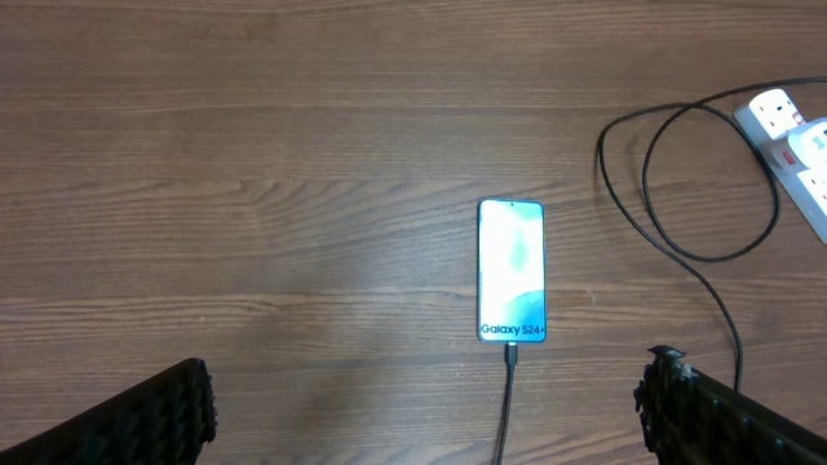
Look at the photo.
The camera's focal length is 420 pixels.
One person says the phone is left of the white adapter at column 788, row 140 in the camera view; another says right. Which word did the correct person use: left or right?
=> left
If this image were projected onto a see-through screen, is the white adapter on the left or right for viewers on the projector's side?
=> right
